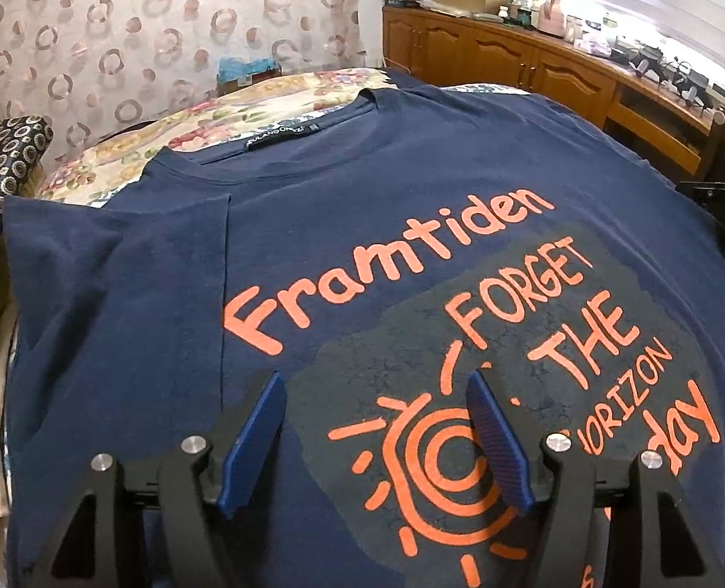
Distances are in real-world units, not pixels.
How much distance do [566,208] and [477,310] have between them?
0.108 m

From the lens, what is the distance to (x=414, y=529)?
3.60 inches

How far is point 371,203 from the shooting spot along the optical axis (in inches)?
7.34

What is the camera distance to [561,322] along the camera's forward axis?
13.5 centimetres

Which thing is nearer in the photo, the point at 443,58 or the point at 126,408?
the point at 126,408

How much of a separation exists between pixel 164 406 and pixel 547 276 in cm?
18.3

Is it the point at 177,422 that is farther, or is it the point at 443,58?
the point at 443,58

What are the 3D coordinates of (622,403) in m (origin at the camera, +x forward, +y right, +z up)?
(0.108, 0.109, -0.047)

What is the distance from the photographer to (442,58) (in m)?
1.424

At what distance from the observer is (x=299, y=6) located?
1362mm

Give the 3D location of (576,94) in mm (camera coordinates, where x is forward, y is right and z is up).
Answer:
(917, 779, 733)

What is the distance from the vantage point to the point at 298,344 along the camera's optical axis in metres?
0.136

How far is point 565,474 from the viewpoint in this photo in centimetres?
5.9

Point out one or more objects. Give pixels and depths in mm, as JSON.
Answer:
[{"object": "navy T-shirt", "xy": [326, 206], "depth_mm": 185}]

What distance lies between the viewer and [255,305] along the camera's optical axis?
0.148 metres

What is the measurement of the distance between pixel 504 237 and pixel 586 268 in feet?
0.160

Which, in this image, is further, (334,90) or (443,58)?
(443,58)

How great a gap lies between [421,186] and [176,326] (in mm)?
153
